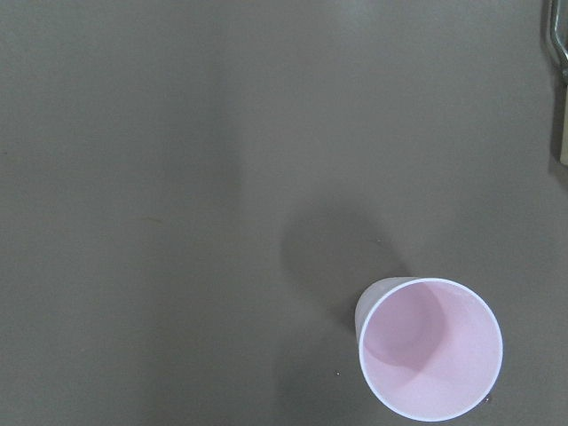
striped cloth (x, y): striped cloth not visible
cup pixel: 430,349
